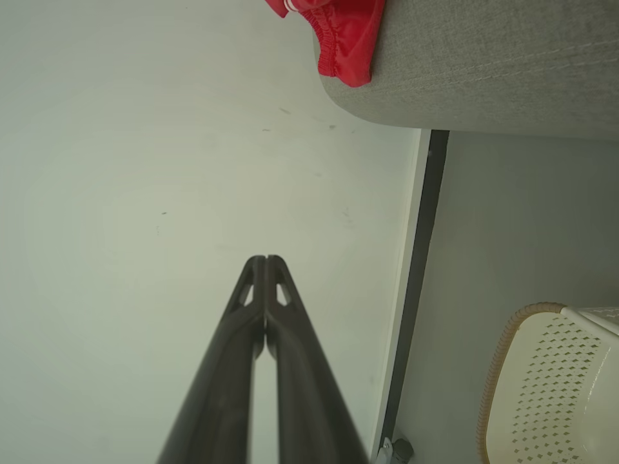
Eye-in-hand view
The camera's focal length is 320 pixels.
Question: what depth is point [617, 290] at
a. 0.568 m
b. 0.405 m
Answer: b.

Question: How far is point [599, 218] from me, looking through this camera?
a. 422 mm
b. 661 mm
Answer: a.

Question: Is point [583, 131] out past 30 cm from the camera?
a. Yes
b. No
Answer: b.

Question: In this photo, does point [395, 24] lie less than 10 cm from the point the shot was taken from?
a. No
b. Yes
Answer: a.

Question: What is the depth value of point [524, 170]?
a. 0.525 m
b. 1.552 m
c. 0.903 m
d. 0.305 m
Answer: a.

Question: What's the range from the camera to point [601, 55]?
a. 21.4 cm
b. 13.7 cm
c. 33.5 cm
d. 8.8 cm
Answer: b.

